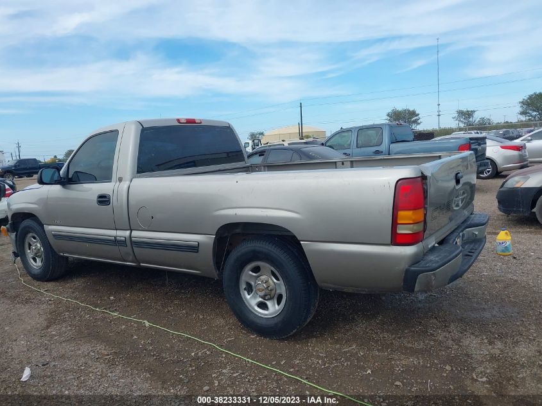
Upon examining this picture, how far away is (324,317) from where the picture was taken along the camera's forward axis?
155 inches

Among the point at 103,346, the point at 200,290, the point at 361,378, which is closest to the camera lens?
the point at 361,378

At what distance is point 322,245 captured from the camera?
311cm

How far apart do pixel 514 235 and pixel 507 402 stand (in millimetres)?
4467

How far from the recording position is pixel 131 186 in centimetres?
413

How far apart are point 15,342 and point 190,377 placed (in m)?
1.80

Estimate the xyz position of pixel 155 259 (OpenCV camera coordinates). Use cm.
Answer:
(-108, 53, 412)

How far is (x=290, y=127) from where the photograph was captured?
230 ft

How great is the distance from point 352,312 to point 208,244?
1471mm

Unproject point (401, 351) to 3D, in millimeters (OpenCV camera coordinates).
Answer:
(977, 1114, 3303)

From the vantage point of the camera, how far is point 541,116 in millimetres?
52552

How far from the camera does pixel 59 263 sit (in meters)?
5.31

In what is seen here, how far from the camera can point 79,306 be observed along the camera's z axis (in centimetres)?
457

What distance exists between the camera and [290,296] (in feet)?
10.9

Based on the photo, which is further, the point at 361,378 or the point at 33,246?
the point at 33,246

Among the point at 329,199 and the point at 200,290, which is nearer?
the point at 329,199

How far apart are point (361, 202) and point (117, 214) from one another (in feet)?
8.11

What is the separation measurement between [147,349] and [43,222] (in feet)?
8.01

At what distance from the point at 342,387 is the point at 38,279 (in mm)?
4237

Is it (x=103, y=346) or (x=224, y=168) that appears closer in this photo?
(x=103, y=346)

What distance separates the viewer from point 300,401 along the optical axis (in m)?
2.77

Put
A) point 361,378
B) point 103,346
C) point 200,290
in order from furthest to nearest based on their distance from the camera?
point 200,290
point 103,346
point 361,378

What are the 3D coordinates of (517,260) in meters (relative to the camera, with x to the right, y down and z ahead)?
(2.96, 0.68, 5.26)
